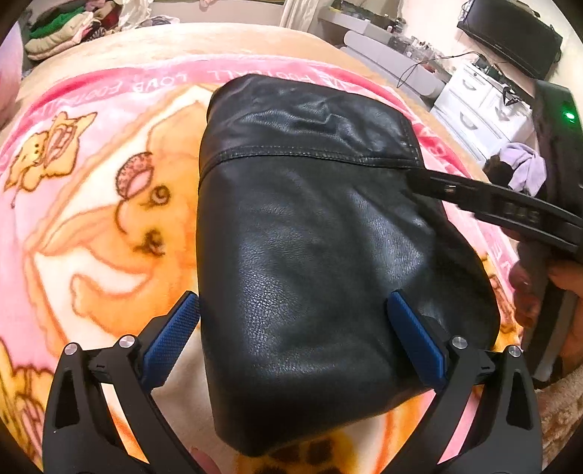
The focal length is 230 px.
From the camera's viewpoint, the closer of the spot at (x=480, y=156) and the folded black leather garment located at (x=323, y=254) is the folded black leather garment located at (x=323, y=254).
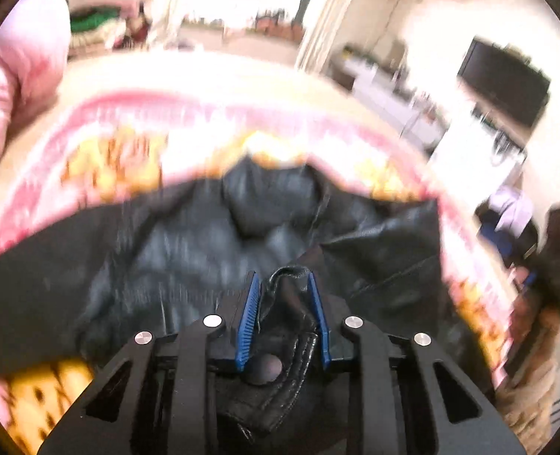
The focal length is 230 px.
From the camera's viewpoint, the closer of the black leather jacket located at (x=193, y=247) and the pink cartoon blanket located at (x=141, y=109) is the black leather jacket.
